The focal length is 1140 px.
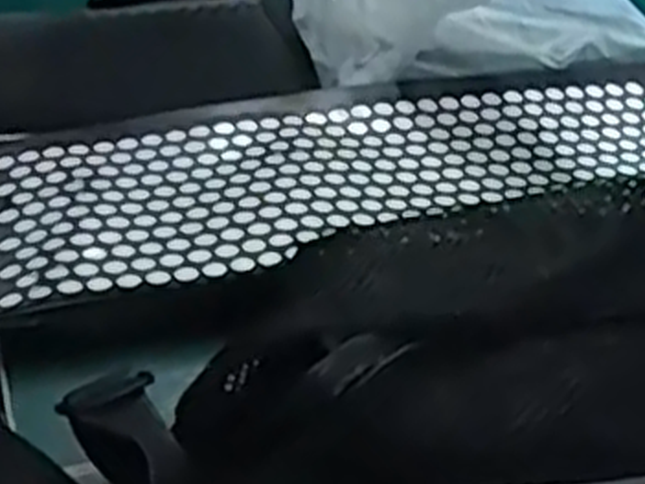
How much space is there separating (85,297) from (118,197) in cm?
6.9

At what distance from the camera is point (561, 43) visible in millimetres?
628

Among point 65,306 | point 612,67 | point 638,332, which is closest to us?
point 638,332

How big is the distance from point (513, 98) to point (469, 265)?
0.202 meters

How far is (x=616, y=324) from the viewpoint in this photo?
0.397m

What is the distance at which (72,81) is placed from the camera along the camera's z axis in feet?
2.098

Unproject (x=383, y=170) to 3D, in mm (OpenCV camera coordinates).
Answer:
(28, -34, 532)

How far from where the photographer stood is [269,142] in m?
0.541

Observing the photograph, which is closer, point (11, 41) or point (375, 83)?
point (375, 83)

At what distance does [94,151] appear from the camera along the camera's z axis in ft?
1.751

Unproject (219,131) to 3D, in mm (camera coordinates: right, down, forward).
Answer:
(-49, -53, 546)

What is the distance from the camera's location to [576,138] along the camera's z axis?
1.857ft

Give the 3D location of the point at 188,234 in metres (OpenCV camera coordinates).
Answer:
(-0.057, -0.003, 0.484)

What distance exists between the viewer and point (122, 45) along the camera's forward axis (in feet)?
2.163

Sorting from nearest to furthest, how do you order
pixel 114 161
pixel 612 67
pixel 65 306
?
pixel 65 306 → pixel 114 161 → pixel 612 67

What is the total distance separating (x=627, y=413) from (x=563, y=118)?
0.220 metres

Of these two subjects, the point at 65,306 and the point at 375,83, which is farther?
the point at 375,83

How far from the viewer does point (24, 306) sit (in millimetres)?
449

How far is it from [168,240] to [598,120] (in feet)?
0.770

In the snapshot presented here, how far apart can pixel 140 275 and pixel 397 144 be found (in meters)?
0.153

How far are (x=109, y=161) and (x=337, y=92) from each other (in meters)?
0.120

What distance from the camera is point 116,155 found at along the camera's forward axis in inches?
20.99
